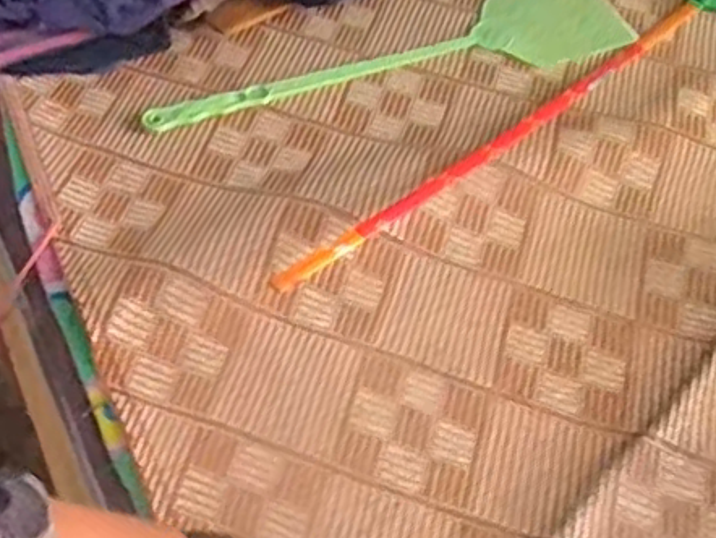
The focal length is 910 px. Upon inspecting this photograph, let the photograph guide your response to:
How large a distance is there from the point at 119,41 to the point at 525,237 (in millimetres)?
431

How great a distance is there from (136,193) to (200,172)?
5.9 centimetres

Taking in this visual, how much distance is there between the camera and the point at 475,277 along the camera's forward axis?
0.757 meters

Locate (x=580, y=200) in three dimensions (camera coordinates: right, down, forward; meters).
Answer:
(0.194, -0.060, 0.798)

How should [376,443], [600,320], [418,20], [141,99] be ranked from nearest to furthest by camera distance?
[376,443] < [600,320] < [141,99] < [418,20]

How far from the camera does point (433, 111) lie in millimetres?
850

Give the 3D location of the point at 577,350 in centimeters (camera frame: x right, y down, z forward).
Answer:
(17.3, 6.5, 72.4)

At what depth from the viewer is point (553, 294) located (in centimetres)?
76.2

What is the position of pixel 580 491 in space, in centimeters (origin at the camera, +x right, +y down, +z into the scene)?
(15.8, 15.8, 65.1)

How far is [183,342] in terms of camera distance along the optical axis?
69.2cm

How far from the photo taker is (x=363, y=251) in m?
0.754

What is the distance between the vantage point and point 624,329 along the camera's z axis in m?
0.741

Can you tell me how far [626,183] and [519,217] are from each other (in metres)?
0.105

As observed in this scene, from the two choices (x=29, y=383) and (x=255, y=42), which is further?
(x=255, y=42)

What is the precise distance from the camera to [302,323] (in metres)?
0.717

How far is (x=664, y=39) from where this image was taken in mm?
925

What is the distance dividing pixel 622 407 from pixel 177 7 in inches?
21.90

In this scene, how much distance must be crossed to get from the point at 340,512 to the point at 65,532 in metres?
0.349

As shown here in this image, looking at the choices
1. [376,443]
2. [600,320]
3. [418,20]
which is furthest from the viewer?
[418,20]

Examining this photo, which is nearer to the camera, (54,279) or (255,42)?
(54,279)

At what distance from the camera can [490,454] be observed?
0.668 m

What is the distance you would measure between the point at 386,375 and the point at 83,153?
337 millimetres

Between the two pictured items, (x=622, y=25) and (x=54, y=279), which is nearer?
(x=54, y=279)
